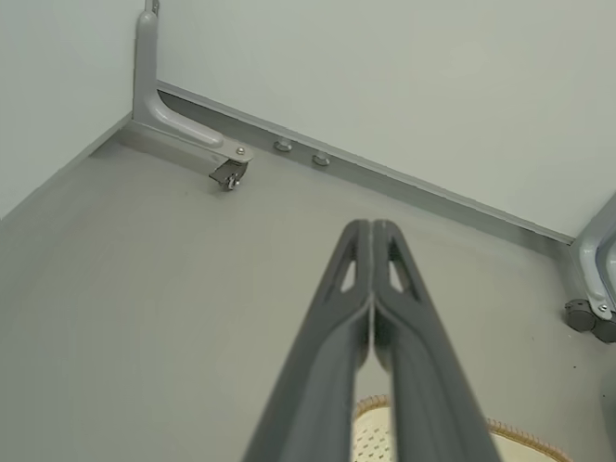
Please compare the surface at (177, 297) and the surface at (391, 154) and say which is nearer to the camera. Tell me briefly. Closer: the surface at (177, 297)
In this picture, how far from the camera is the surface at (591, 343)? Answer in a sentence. That's 82.0 centimeters.
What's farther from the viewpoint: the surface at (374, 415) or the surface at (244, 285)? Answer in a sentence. The surface at (244, 285) lies farther out.
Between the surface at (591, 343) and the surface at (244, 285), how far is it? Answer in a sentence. That's roughly 66.0 centimeters.
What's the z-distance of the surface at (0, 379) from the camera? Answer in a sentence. Its depth is about 53.4 centimeters.
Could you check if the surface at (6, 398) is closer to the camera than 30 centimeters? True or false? false
